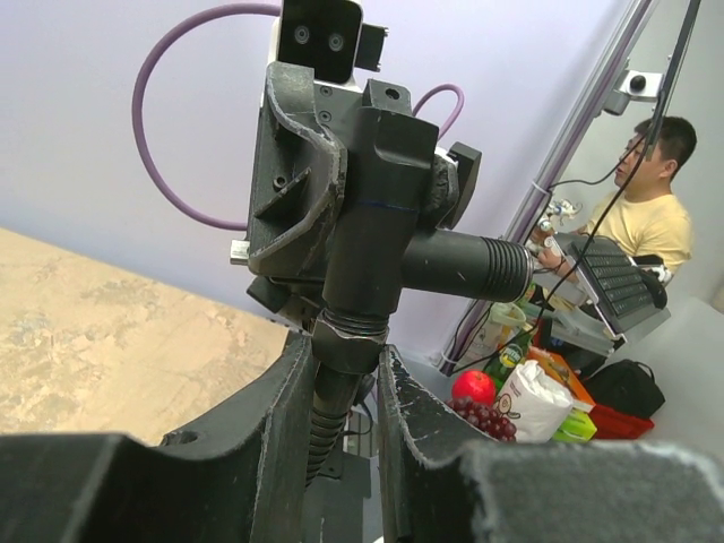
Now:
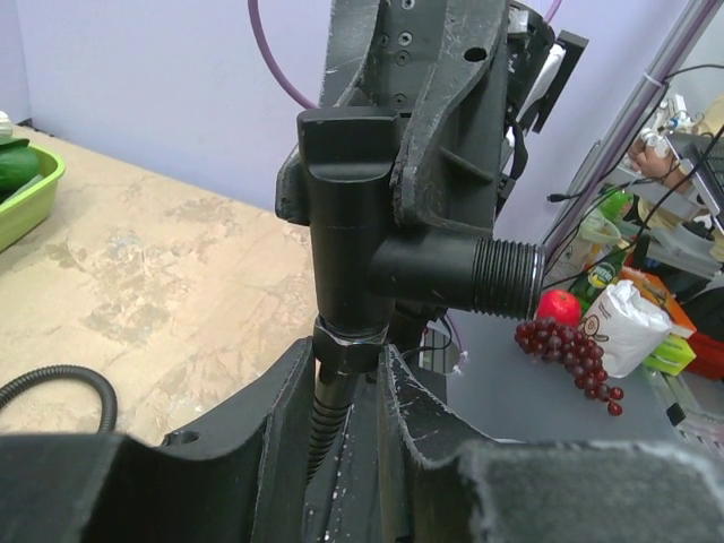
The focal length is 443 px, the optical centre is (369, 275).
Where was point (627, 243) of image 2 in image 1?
[530, 326]
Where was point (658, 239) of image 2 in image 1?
[560, 320]
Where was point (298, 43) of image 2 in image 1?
[231, 139]
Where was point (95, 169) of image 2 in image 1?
[5, 247]
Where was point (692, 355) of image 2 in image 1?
[594, 429]
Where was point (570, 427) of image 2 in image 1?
hidden
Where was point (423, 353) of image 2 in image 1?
[347, 437]
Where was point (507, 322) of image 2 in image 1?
hidden
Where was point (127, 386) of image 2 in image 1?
hidden
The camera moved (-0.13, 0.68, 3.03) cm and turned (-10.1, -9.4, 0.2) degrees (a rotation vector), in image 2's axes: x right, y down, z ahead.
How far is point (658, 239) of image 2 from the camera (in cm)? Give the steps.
In image 1: (560, 320)
Lens distortion: small
Corrected for the turn = (560, 320) rotated by (10.1, 9.4, -0.2) degrees = (653, 241)
Parallax in x = 653 - 658 = -5 px, too small to triangulate
Estimated depth ~ 122.3 cm
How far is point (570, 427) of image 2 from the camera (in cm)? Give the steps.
In image 1: hidden, so can't triangulate
Estimated depth ~ 61.8 cm
